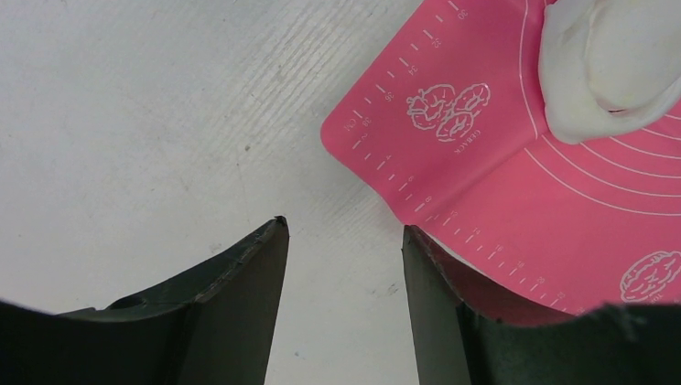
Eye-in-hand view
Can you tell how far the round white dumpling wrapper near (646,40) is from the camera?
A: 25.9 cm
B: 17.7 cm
B
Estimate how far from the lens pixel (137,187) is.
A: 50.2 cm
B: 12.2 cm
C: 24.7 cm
C
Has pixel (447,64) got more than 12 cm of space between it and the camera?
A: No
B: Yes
B
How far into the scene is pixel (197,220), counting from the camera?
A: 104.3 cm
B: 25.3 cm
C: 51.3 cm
B
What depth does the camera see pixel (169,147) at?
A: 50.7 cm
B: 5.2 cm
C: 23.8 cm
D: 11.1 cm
C
